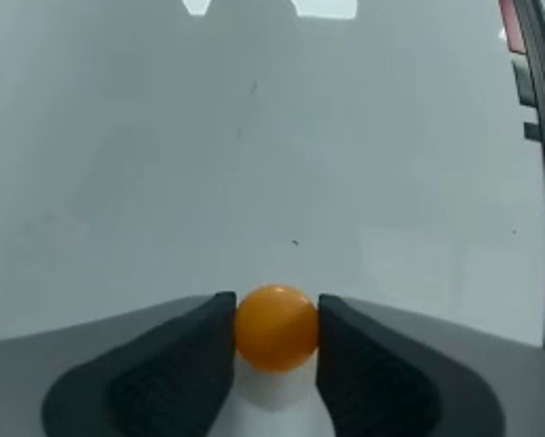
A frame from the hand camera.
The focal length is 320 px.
How far into the scene is pixel (22, 28), counting from the camera? I need it in mm. Leave out the unit. Answer: 181
How far into the scene is pixel (290, 393), counting from the camera? I need it in mm. Leave out the unit. Answer: 129
How far into the scene is pixel (153, 267), counting from the camera? I need it in mm. Leave out the unit. Answer: 144
How far into the scene is pixel (258, 216), counting from the camera? I need it in mm. Leave out the unit. Answer: 142
How far into the scene is pixel (347, 47), counting from the camera? I need it in mm. Leave out the unit. Answer: 147
How far into the scene is pixel (271, 199), counting from the camera? I need it in mm. Leave out the unit. Answer: 142
